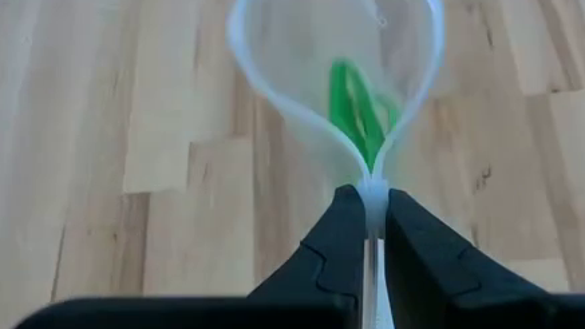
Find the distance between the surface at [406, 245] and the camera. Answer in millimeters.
It's 76 mm away.
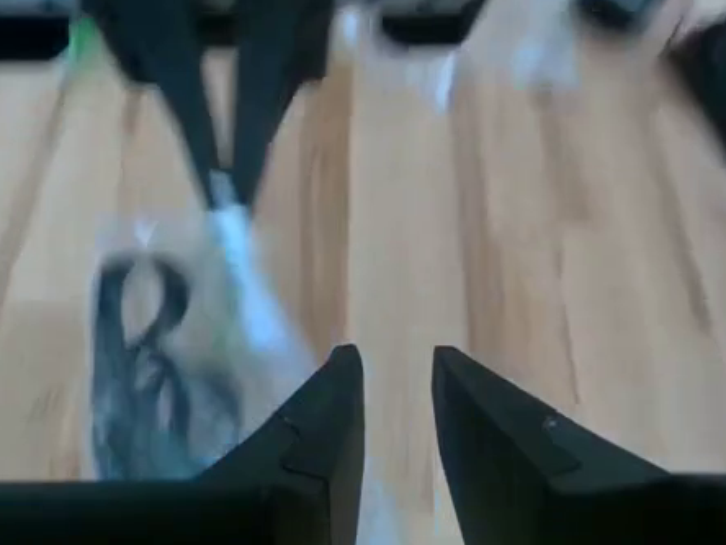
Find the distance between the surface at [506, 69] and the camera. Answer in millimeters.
It's 383 mm away.
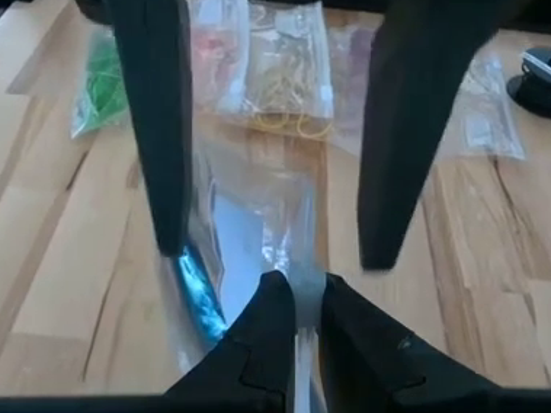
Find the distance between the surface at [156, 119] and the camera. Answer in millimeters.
It's 89 mm away.
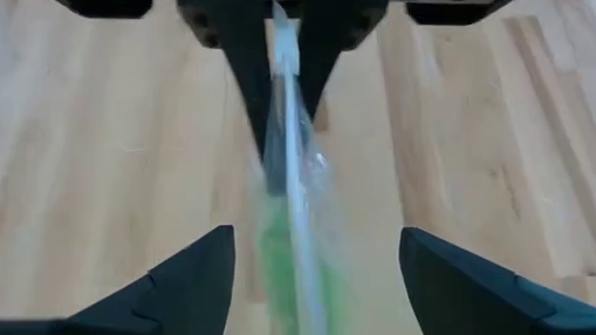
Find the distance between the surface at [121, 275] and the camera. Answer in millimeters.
It's 257 mm away.
